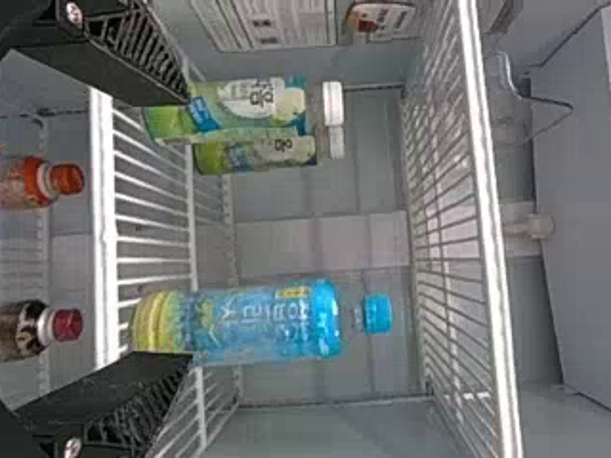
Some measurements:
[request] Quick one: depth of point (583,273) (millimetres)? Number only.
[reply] 499
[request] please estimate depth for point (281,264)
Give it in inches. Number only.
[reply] 25.2
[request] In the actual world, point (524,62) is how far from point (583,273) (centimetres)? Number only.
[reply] 30.6
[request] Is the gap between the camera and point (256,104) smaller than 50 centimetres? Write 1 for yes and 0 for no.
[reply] 1
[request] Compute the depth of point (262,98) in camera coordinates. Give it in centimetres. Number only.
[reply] 36.9
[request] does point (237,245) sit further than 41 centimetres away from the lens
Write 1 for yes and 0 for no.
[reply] 1
